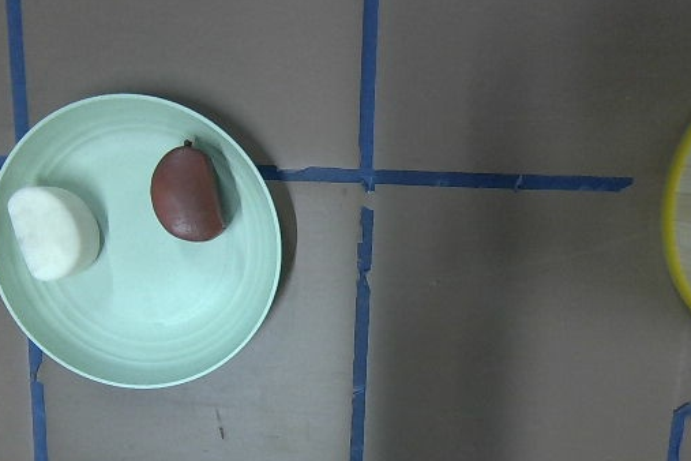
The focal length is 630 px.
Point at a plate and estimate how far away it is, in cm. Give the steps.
Pixel: (164, 307)
Edges: (133, 94), (133, 386)
Size in pixels = 386 − 94 = 292 px
Physical size ≈ 19.9 cm
Depth = focal length × physical size / size in pixels = 630 × 19.9 / 292 = 42.9 cm
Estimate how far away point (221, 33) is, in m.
0.425
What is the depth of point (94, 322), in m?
0.458
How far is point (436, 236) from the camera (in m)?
0.450
